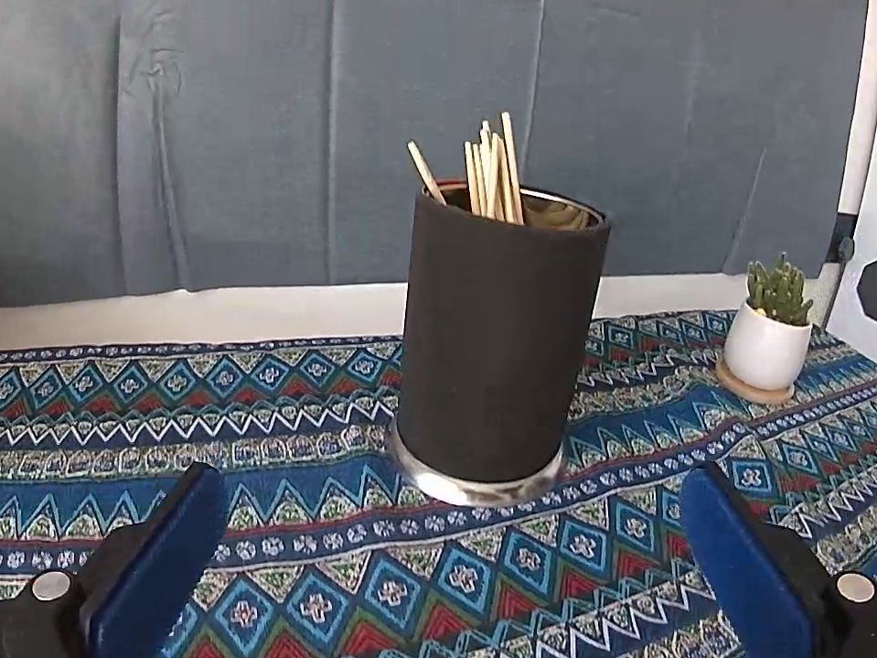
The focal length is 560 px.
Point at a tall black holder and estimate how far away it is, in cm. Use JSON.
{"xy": [500, 302], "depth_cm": 27.0}
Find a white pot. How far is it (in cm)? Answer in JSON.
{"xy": [764, 351], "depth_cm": 43.4}
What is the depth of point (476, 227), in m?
0.26
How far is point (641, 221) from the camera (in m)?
0.64
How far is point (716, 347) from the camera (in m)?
0.54
